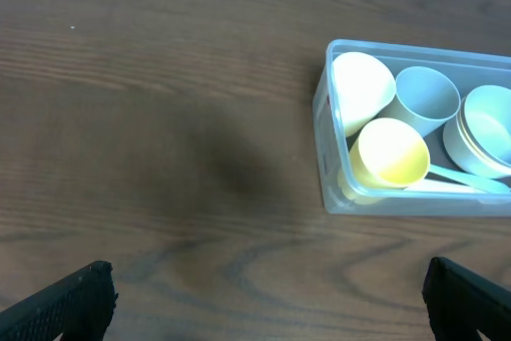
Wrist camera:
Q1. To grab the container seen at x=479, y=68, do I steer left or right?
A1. Easy: right.

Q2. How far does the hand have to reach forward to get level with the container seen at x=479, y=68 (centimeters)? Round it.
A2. About 34 cm.

